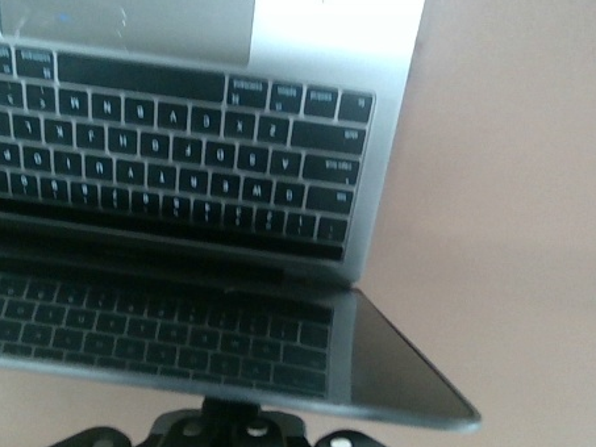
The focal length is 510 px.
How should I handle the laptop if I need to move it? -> Close it gently first, then lift it by its base with a steady grip, avoiding pressure on the screen.
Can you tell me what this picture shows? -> An open silver laptop with black keys appears upside down on a plain pale pinkish-brown surface, its keyboard reflected in the glossy screen, with part of a black gripper at the bottom edge.
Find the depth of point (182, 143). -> Relative to the camera, point (182, 143) sits at a depth of 28.5cm.
